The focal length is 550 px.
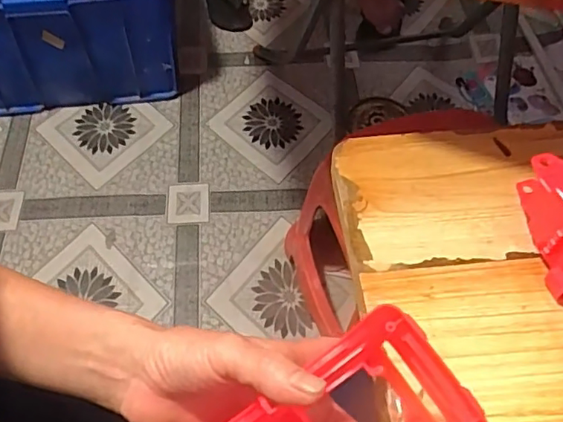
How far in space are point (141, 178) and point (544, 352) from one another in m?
0.86

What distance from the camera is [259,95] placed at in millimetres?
1251

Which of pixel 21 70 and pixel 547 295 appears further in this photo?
pixel 21 70

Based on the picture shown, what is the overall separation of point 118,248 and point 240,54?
56.5 cm

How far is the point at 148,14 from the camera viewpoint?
1.01 m

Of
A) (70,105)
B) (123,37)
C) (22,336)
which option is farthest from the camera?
(70,105)

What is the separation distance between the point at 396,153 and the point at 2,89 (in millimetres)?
948

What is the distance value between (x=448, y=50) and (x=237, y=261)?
0.86 meters

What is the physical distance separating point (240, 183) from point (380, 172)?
0.66 meters

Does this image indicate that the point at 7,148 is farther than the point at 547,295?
Yes

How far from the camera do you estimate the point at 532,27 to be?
1.40 metres

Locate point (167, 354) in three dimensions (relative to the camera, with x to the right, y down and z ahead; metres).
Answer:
(-0.063, 0.078, 0.310)

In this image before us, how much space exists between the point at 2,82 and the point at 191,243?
0.53 meters

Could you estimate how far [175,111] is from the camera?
1.21 m

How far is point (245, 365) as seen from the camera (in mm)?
288

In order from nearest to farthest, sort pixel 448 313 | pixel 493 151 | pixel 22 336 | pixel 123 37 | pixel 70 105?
pixel 22 336
pixel 448 313
pixel 493 151
pixel 123 37
pixel 70 105

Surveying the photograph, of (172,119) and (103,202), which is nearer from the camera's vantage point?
(103,202)

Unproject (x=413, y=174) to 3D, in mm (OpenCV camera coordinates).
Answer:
(113, -32, 482)

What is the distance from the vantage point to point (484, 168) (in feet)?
1.61

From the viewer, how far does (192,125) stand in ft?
3.92

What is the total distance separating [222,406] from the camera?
330mm

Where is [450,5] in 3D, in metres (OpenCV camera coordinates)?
(0.417, -0.511, 1.343)

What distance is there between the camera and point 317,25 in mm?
1113
